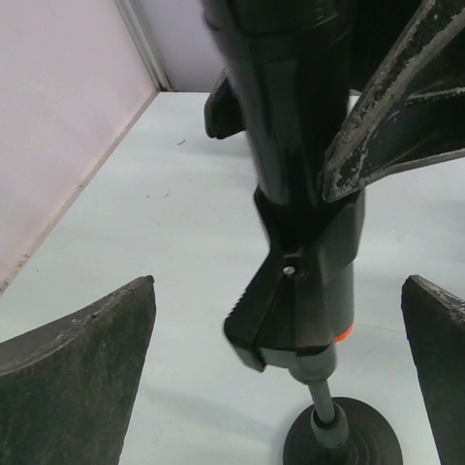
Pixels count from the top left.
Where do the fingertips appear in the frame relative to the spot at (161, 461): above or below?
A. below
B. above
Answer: B
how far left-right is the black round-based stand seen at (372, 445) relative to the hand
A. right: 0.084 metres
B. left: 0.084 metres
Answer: A
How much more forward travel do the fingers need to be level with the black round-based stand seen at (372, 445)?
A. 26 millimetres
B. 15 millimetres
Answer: B
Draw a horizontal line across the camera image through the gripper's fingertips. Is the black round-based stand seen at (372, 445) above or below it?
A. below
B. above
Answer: A
